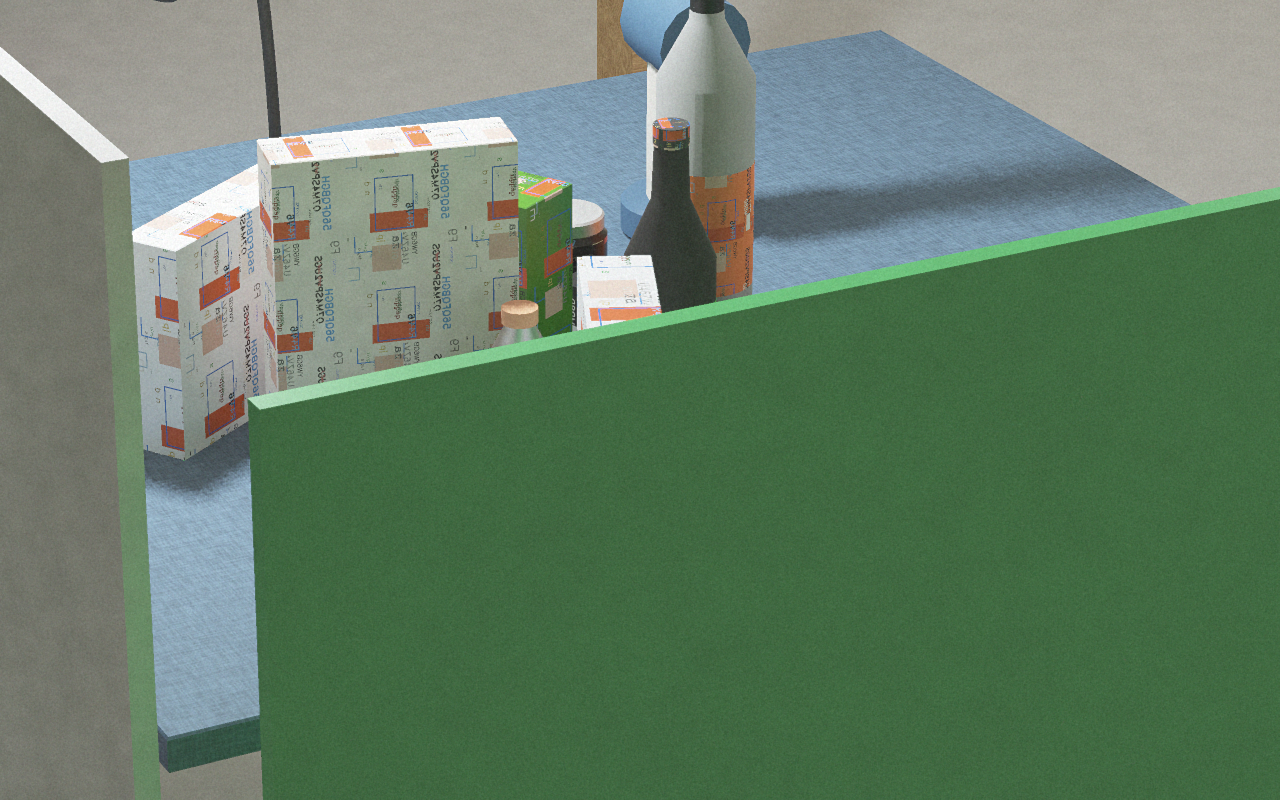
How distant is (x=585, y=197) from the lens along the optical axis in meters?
3.89

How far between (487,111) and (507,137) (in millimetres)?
865

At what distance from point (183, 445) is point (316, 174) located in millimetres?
280

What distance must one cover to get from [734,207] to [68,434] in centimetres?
84.4

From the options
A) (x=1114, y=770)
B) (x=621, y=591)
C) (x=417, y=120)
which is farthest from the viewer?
(x=417, y=120)

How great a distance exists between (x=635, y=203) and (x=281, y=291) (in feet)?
2.04

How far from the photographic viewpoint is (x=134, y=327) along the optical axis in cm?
275.8

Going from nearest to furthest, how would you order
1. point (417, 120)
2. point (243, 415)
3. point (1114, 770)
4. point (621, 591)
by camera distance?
point (621, 591), point (1114, 770), point (243, 415), point (417, 120)

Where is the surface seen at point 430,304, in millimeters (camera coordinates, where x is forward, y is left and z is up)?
(3279, 171, 78)

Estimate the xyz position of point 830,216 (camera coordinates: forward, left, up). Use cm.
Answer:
(384.8, -18.3, 17.6)

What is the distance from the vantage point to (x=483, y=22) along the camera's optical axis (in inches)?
267.08

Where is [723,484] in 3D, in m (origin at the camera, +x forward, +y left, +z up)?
(2.778, -0.058, -0.059)

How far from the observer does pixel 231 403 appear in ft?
11.09

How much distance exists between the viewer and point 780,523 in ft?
9.23

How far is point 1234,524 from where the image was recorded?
3.02m

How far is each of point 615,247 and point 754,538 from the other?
3.280 ft

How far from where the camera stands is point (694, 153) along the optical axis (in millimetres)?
3505

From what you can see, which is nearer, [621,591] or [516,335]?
[621,591]

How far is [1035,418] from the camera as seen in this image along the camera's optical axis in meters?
2.89

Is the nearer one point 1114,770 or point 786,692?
point 786,692

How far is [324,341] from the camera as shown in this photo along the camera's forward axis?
10.713 feet

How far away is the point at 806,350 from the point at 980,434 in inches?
6.89

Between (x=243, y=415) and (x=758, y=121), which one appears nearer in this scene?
(x=243, y=415)
